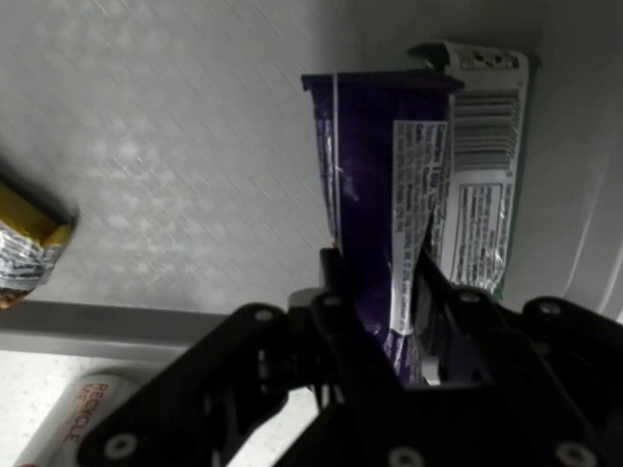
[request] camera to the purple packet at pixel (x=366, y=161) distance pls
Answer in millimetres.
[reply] 139 mm
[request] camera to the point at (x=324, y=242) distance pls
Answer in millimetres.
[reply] 230 mm
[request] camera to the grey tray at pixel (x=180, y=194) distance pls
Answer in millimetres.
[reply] 217 mm
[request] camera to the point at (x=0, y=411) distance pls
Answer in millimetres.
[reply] 256 mm
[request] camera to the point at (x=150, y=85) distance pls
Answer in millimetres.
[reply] 200 mm
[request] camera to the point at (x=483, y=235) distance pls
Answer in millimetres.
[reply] 210 mm
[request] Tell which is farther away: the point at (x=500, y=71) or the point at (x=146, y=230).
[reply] The point at (x=146, y=230)
